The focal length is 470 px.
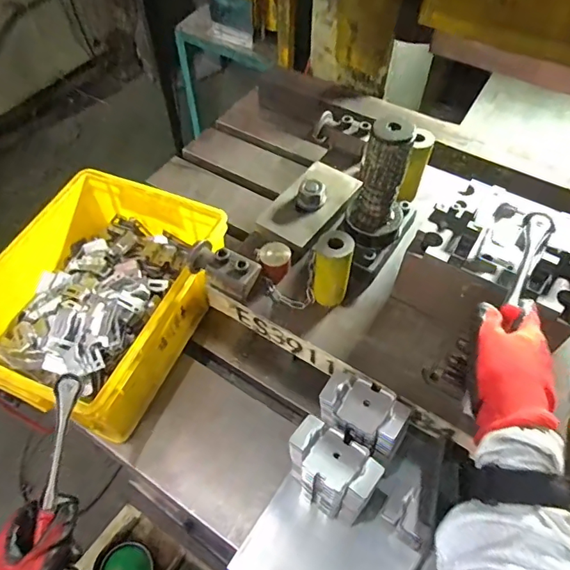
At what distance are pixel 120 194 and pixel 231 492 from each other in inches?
18.71

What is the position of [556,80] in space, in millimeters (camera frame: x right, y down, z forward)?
(633, -478, 1160)

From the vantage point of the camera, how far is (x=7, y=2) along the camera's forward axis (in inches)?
87.20

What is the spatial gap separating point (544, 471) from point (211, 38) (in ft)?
4.783

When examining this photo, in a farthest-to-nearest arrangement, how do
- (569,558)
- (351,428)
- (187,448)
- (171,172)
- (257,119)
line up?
(257,119)
(171,172)
(187,448)
(351,428)
(569,558)

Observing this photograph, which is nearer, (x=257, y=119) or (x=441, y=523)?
(x=441, y=523)

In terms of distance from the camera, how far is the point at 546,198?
83.7 centimetres

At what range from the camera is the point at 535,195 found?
840 millimetres

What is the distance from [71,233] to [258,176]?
389 millimetres

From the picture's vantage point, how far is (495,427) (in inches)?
13.38

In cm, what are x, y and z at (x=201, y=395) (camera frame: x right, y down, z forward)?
(-11.9, 15.7, 65.6)

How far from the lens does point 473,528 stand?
327mm

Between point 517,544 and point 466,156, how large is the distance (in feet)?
2.305

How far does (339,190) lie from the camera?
67.6cm

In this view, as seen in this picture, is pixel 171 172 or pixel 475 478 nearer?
pixel 475 478

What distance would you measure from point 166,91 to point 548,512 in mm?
2139

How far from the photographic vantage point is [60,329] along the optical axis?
0.579 metres

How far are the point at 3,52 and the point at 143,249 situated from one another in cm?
230.8

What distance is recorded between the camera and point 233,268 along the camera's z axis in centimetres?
57.0

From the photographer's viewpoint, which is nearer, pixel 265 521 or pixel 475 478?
pixel 475 478

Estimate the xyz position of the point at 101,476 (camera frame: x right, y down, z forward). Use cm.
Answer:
(-61.7, 64.2, 151.3)

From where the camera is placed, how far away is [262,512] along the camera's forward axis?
1.859 ft

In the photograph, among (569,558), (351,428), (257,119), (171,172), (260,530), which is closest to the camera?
(569,558)
